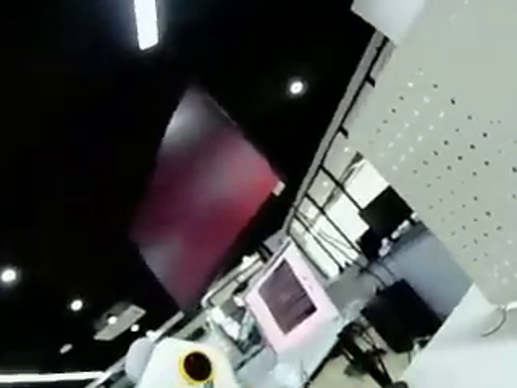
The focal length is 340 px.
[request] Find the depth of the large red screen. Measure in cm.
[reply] 77.2 centimetres
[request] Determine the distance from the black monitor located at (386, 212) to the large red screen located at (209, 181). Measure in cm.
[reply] 237.8 centimetres
